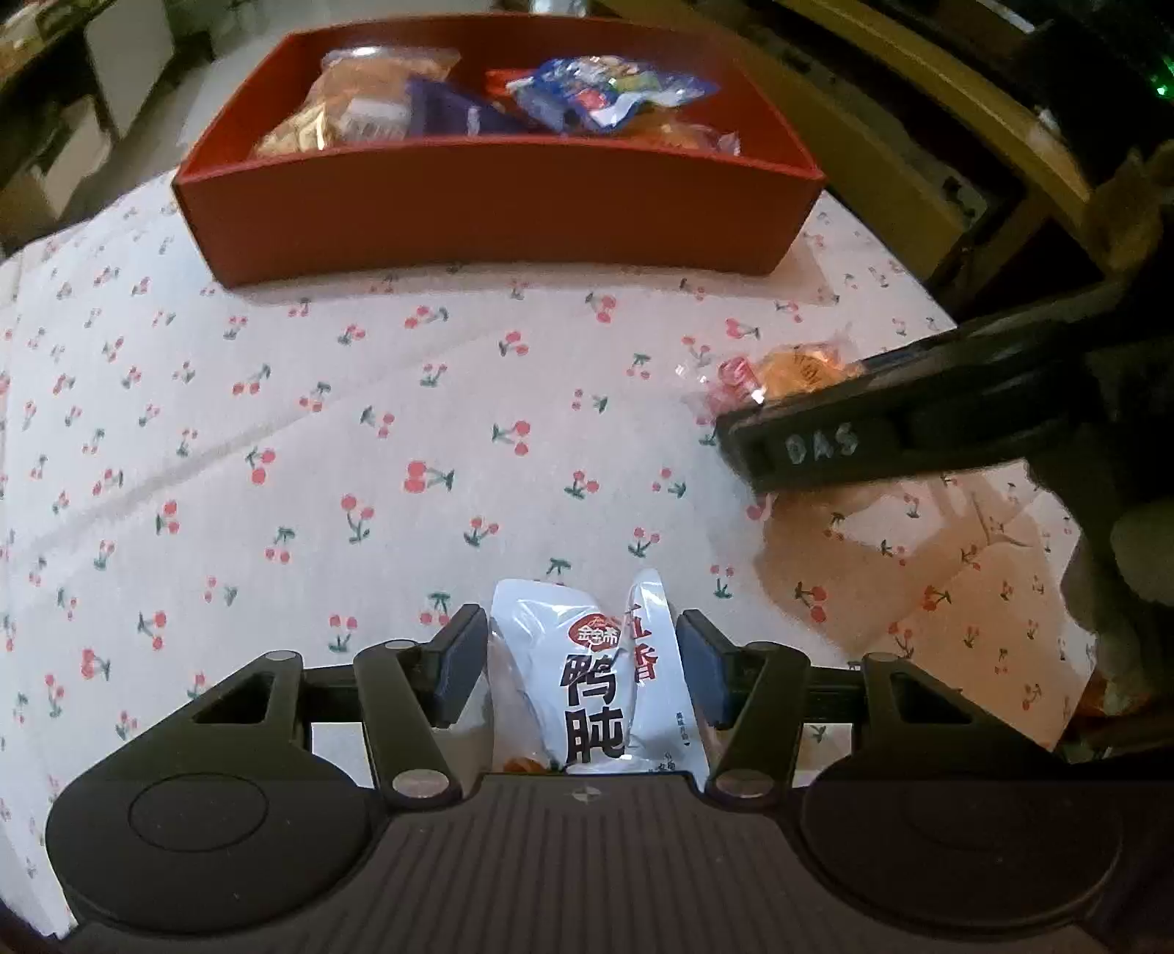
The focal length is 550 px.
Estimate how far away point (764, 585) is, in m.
0.194
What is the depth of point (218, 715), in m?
0.070
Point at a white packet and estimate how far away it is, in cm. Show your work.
Location: (572, 654)
Endpoints: (525, 691), (632, 649)
Size in the image = sqrt((632 - 525)^2 + (691 - 649)^2) = 115 px
Real size: about 3.2 cm
Depth = focal length * real size / size in the image = 550 * 3.2 / 115 = 15.3 cm
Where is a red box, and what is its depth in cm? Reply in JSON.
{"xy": [438, 197], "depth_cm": 19.5}
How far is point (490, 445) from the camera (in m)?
0.199
